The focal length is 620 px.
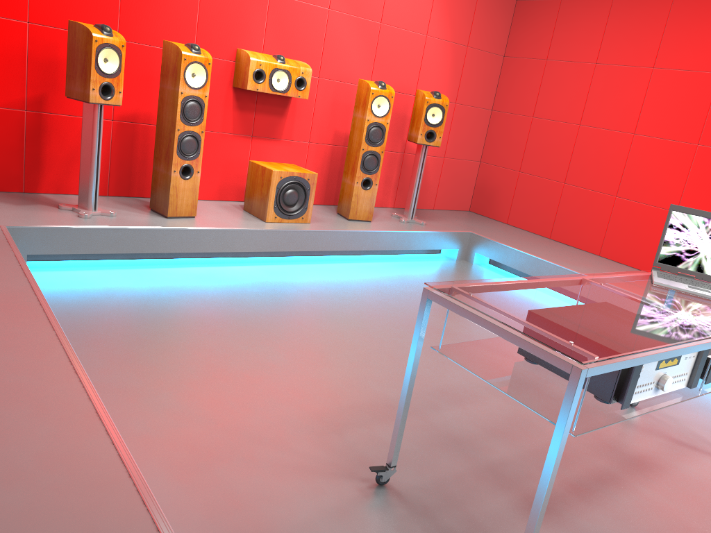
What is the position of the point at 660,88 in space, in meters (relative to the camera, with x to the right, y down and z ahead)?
(2.30, -1.34, 4.64)

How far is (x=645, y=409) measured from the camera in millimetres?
1726

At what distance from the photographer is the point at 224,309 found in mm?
3202

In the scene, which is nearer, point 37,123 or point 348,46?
point 37,123

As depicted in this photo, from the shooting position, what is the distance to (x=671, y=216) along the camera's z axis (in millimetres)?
2500

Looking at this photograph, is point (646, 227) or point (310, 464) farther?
point (646, 227)

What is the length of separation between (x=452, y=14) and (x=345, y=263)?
2.47 meters

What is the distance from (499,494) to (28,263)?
2.73 m

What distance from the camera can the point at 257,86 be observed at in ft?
13.9

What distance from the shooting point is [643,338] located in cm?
166

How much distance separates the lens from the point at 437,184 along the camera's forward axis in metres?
5.84

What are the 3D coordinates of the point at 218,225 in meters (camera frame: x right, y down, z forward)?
(-0.86, -0.25, 3.86)

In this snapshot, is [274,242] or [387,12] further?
[387,12]

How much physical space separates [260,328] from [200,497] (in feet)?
4.32

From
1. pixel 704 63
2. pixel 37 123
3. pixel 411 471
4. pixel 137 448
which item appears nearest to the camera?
pixel 137 448

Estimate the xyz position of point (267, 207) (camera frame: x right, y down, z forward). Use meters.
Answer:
(-0.59, -0.40, 4.14)

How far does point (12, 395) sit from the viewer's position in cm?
167

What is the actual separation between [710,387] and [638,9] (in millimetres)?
3804

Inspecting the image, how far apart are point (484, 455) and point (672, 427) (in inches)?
42.1

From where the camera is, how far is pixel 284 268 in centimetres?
409

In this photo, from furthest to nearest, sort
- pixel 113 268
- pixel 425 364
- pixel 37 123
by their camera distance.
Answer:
pixel 37 123 > pixel 113 268 > pixel 425 364

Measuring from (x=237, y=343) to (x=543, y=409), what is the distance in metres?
1.60

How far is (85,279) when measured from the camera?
10.8 feet
